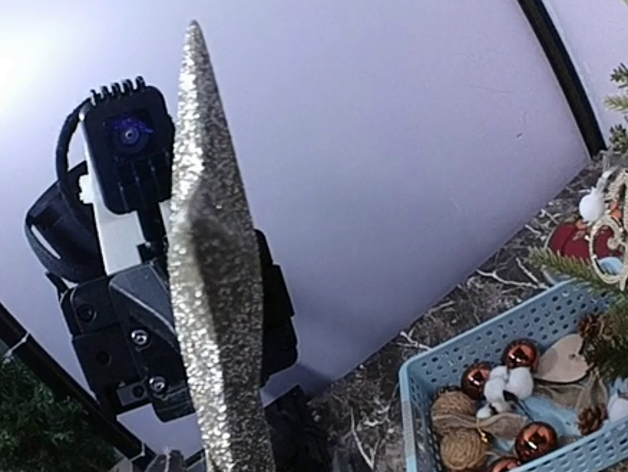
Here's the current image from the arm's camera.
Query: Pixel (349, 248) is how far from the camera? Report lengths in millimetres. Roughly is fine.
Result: It's 768 millimeters away.
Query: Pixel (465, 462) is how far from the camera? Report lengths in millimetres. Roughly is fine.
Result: It's 466 millimeters away.
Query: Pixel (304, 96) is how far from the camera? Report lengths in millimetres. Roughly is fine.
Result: It's 691 millimeters away.
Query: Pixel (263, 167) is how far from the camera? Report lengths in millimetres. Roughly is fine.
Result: It's 698 millimeters away.
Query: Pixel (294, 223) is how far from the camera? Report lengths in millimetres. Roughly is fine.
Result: It's 732 millimeters away.
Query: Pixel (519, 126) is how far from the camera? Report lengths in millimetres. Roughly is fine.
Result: It's 811 millimeters away.
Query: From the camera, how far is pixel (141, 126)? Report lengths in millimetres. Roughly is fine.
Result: Maybe 190 millimeters.
